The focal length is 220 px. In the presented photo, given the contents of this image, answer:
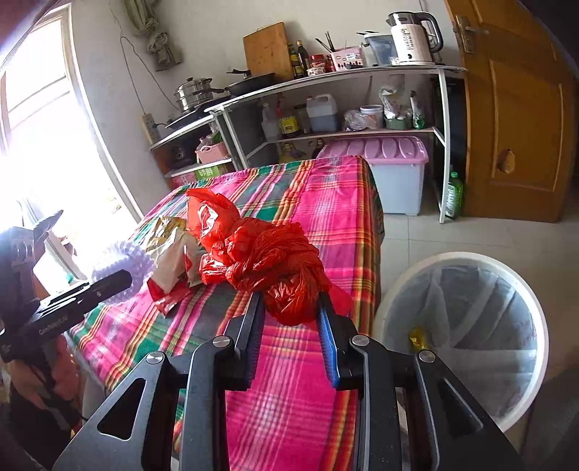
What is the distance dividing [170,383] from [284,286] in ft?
0.23

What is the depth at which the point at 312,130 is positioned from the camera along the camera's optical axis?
3.780 ft

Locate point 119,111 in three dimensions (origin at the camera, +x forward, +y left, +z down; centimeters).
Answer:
(92.7, 108.0, -85.3)

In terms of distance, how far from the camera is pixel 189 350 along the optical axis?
0.660 ft

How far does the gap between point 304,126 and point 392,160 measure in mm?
587

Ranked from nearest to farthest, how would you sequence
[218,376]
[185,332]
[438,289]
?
1. [218,376]
2. [185,332]
3. [438,289]

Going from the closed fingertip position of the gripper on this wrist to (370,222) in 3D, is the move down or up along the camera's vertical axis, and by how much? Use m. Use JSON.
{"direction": "up", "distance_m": 0.065}

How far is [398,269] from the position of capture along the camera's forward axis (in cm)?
80.7

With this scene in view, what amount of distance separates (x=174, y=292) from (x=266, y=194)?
0.817 feet

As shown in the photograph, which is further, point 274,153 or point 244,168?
point 274,153

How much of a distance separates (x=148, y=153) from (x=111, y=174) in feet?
1.02

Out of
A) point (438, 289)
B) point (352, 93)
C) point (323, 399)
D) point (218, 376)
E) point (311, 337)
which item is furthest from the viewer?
point (352, 93)

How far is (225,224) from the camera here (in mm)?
132

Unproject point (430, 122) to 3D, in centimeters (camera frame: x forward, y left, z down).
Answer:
(89.2, -77.0, -65.6)

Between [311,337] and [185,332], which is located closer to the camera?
[311,337]

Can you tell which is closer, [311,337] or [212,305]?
[311,337]

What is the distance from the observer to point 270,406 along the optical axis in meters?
0.14

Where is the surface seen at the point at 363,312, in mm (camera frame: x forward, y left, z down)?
(188, -68, 62)

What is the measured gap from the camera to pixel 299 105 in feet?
3.63

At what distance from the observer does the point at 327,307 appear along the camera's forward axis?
0.10 m

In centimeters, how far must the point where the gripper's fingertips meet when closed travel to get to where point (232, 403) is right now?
11.0

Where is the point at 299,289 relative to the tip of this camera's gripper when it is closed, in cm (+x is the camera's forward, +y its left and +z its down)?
(-2.3, -0.4, -1.5)

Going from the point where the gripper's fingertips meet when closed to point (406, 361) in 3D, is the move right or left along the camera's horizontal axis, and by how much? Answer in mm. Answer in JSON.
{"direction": "right", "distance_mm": 42}

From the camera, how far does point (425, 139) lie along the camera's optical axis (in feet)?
3.15

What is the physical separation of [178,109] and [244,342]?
6.248 feet

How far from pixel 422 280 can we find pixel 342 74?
2.736 feet

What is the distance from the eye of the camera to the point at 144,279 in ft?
0.61
